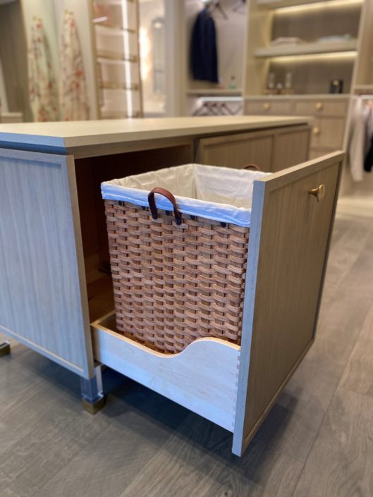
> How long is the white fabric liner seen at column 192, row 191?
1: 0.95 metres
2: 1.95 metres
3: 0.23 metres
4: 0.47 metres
4
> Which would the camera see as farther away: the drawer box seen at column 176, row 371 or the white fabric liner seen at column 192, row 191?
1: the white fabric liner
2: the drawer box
1
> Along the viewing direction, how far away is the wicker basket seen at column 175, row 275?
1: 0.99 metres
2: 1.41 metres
2
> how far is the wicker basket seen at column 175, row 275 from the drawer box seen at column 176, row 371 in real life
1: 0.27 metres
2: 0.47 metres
1
